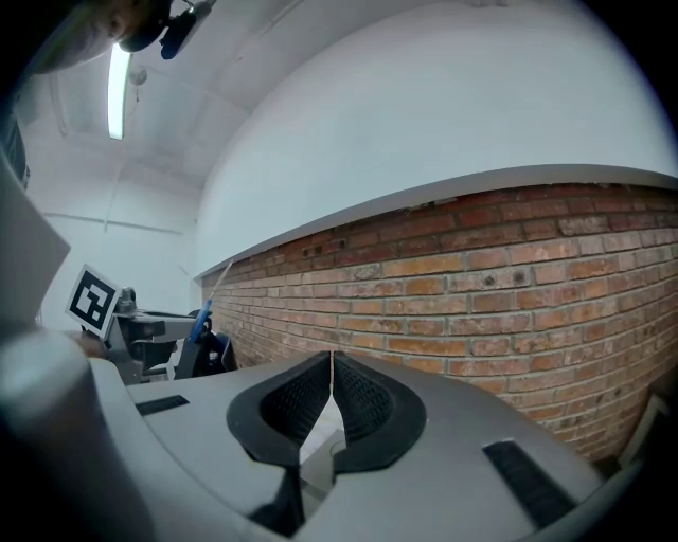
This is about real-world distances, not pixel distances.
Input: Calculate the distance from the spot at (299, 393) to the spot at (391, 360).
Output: 485 millimetres
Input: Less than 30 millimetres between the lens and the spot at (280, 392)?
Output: No
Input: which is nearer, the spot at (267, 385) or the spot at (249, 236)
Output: The spot at (267, 385)
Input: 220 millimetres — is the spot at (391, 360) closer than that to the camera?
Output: No
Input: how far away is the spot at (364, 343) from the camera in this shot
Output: 519 millimetres
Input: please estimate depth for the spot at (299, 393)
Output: 71 millimetres
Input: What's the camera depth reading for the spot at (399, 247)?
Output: 476 millimetres
